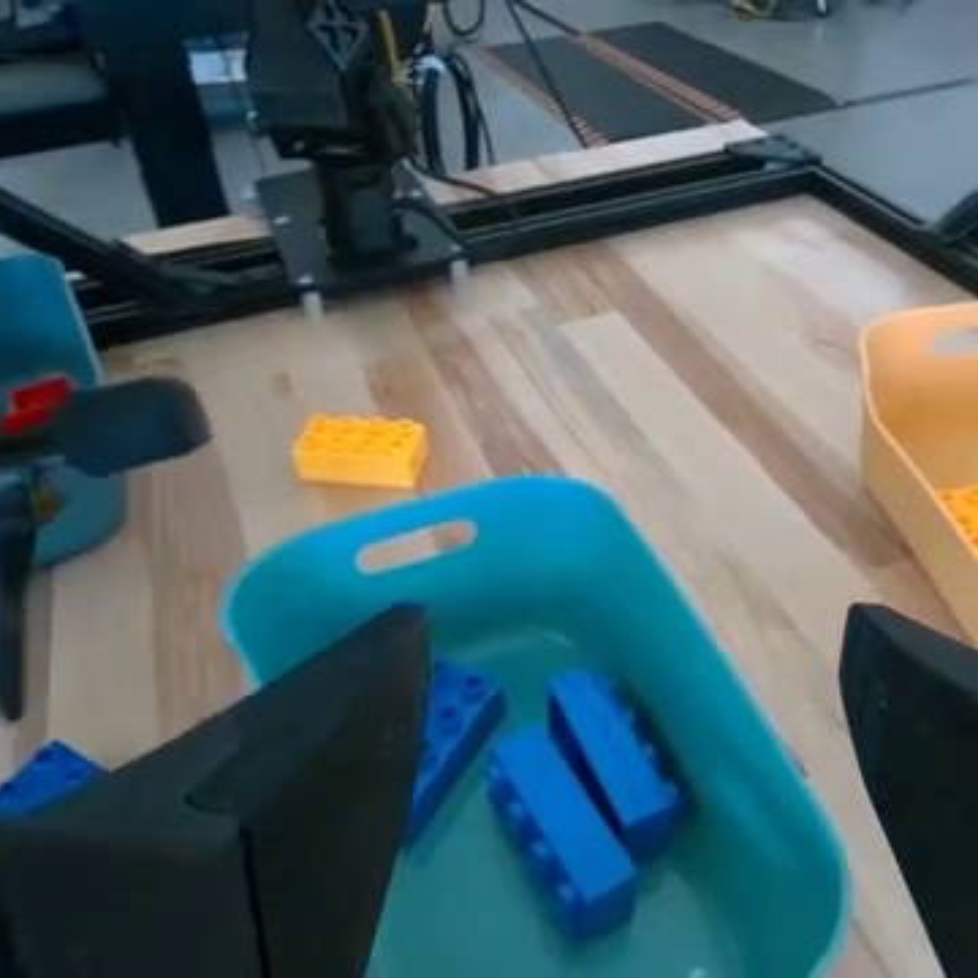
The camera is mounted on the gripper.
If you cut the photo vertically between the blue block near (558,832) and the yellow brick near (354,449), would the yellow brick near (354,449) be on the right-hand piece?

no

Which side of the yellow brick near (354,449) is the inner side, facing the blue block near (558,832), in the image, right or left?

right

